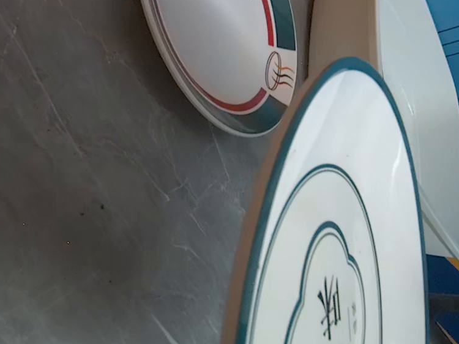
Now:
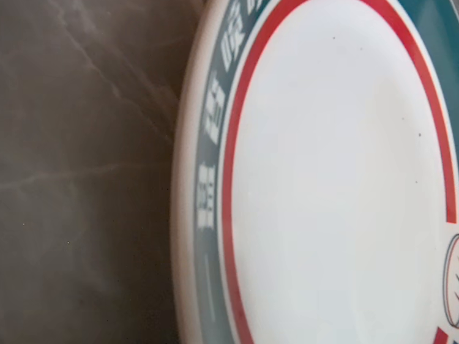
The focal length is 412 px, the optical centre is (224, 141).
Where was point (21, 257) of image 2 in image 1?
out of view
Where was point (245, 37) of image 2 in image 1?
out of view
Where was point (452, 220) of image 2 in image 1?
[271, 44]
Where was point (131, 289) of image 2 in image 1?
out of view
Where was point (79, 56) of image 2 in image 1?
out of view
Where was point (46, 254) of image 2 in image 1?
out of view
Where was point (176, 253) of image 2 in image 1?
out of view
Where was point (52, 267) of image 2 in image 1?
out of view
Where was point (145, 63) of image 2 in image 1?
out of view
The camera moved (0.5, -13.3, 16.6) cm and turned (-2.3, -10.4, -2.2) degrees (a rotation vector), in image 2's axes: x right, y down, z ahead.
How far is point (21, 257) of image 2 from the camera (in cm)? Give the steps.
In image 1: out of view, so can't triangulate
Depth by eye ~ 8.0 cm
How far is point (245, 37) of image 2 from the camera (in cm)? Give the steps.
In image 1: out of view, so can't triangulate
Depth by eye ~ 10.6 cm
